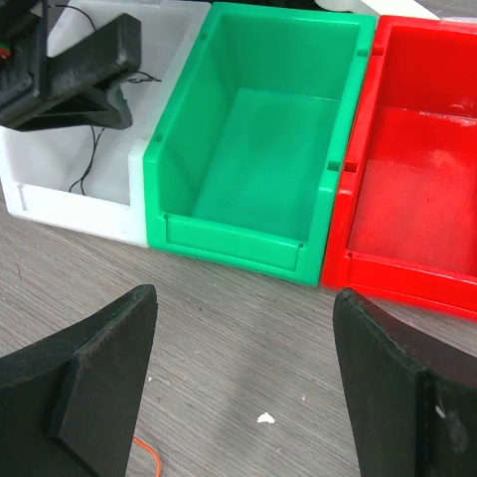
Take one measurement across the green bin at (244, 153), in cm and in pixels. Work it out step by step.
Physical size ≈ 11.9 cm
Edge pixels: (165, 110), (344, 151)
Size in the image = √((344 − 165)² + (151 − 110)²) = 184 px
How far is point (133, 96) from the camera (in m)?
0.39
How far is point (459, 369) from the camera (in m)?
0.08
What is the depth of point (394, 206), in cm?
31.4
